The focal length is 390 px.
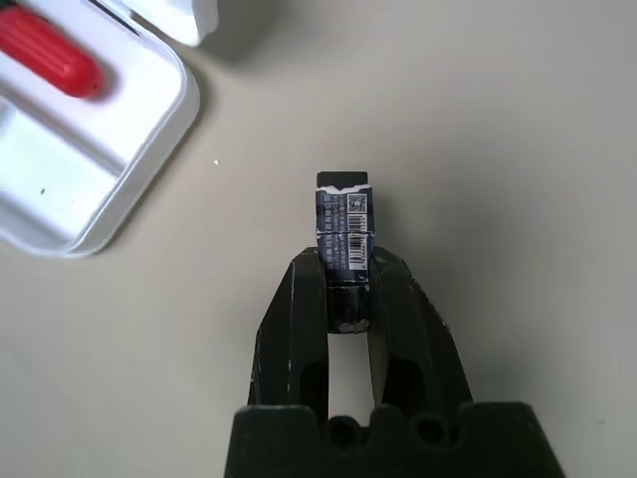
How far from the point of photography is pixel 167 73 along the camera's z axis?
0.148 metres

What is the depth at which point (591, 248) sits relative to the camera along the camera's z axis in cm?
15.8

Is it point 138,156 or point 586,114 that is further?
point 586,114

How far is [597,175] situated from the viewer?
0.158m

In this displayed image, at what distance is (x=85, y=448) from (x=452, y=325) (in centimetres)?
14.9

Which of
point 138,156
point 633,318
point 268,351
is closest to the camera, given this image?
point 268,351

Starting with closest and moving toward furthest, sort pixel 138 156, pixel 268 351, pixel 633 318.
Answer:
pixel 268 351 < pixel 138 156 < pixel 633 318

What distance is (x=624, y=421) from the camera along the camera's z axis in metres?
0.156

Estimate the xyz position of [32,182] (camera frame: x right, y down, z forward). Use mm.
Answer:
(-105, -21, 146)

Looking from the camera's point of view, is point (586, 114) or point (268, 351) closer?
point (268, 351)

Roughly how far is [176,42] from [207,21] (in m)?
0.038

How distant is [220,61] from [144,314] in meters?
0.102

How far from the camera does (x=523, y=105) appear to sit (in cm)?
15.7

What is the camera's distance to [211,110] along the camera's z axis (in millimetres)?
153

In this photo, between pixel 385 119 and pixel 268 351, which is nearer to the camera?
pixel 268 351

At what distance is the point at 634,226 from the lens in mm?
158

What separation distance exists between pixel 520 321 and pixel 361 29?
13.3cm

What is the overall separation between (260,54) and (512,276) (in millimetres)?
134

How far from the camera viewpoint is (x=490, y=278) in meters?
0.157

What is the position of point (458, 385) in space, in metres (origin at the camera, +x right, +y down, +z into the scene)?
(0.028, 0.028, 0.075)

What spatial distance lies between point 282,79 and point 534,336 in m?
0.144

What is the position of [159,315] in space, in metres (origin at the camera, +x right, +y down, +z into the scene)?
(-0.058, 0.029, 0.149)

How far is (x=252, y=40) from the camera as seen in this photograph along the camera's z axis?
6.08 inches
